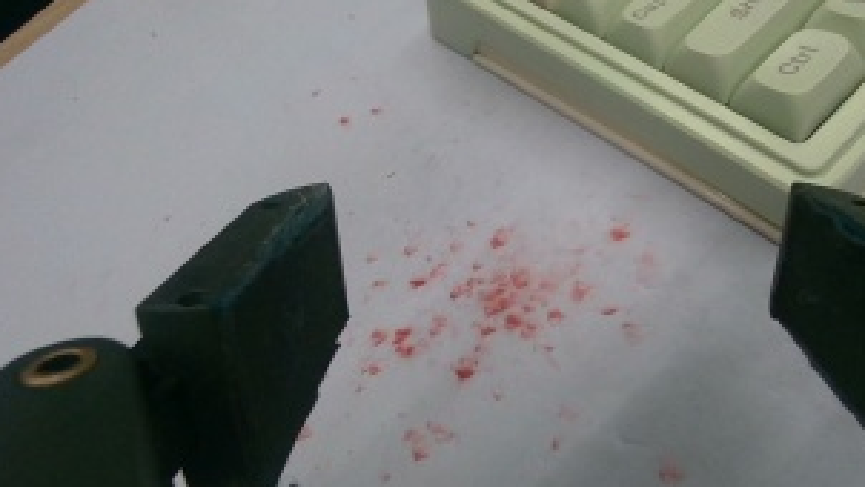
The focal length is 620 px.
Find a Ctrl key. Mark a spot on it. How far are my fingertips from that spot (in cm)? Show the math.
Where the fingertips would meet: pixel (555, 237), depth ~ 10.8 cm
Ctrl key: pixel (791, 95), depth ~ 12.3 cm
Ahead = object depth - fingertip depth = 12.3 - 10.8 = 1.5 cm
Right of the fingertips ~ 4.8 cm
Down from the fingertips ~ -2.9 cm
Straight-line distance = sqrt(ahead**2 + right**2 + down**2) = sqrt(1.5**2 + 4.8**2 + (-2.9)**2) = 5.8 cm
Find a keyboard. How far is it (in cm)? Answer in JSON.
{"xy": [766, 50], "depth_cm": 13.4}
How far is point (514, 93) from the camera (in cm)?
19.1
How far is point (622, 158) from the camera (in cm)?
16.5
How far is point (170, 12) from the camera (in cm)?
29.4
